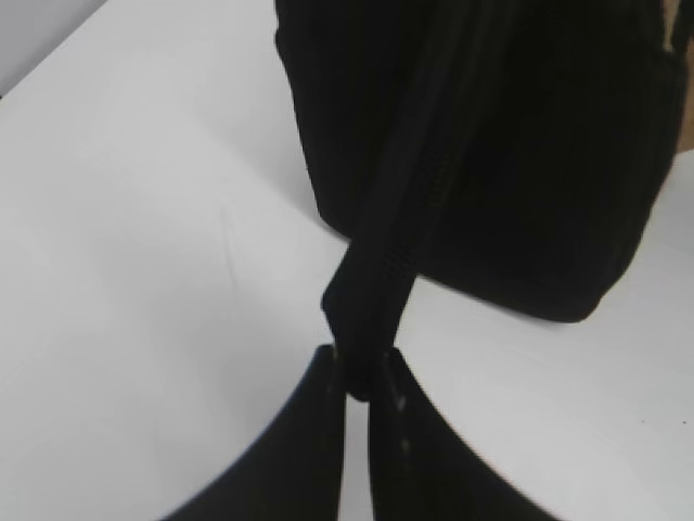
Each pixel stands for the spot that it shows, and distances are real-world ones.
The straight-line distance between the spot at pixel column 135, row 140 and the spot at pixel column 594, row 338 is 30.2 cm.
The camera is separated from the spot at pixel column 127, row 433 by 28.5 cm.
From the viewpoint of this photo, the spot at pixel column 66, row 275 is 32.6 cm away.
